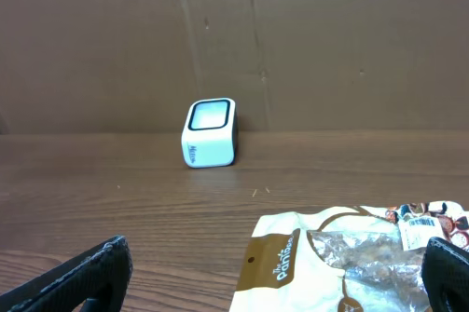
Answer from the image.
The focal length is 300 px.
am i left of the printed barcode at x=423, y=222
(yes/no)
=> Yes.
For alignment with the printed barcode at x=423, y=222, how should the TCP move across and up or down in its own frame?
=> The gripper should go 149 millimetres to the right and 128 millimetres down.
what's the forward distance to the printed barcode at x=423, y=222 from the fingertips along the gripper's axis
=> Roughly 173 millimetres ahead of the tips.
